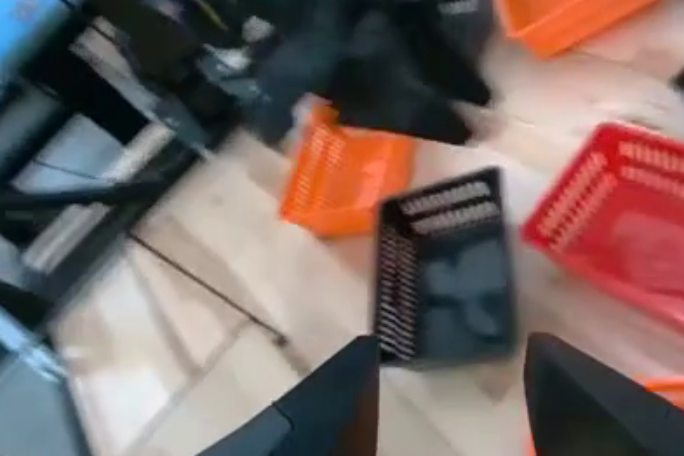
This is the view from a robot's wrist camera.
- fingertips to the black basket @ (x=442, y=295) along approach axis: 35cm
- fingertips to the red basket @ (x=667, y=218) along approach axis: 31cm
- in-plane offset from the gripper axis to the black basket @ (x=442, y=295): 2cm to the right / 14cm down
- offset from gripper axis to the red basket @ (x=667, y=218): 19cm to the right / 6cm down
